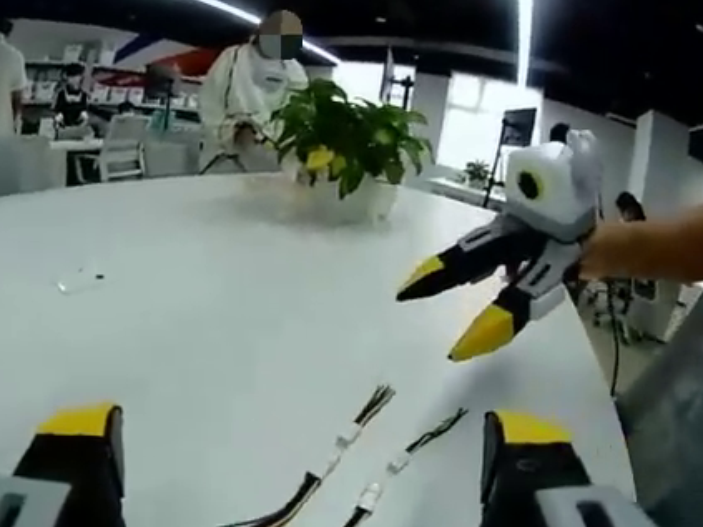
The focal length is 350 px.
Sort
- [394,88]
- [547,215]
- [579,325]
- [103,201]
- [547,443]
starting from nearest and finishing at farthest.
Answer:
1. [547,443]
2. [547,215]
3. [579,325]
4. [103,201]
5. [394,88]

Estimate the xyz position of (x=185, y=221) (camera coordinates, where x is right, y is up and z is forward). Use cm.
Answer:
(-31.3, 7.8, 60.9)

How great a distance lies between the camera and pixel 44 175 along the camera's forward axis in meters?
0.653

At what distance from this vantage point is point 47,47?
2983 millimetres

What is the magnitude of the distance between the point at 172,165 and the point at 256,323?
2848 mm

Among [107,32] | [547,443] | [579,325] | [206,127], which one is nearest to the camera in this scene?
[547,443]

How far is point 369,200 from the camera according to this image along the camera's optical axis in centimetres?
76.8

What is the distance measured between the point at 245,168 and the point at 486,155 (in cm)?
422.8

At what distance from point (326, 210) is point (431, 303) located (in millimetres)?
380

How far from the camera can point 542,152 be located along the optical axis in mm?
232

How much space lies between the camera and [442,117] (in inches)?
195.66

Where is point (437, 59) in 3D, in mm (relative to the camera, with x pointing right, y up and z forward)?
(1443, 3151, 4710)

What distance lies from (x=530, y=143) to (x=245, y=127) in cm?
234.5

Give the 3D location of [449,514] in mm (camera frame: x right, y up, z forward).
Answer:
(65, -151, 167)

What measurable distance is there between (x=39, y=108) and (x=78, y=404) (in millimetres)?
5938

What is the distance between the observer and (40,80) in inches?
123.44

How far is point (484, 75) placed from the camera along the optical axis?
14.683ft

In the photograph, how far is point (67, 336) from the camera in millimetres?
227

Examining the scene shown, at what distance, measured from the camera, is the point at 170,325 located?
295 millimetres

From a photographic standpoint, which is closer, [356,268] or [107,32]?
[356,268]

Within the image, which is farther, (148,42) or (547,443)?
(148,42)

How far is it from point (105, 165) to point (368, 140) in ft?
8.360

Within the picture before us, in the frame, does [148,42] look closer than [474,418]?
No
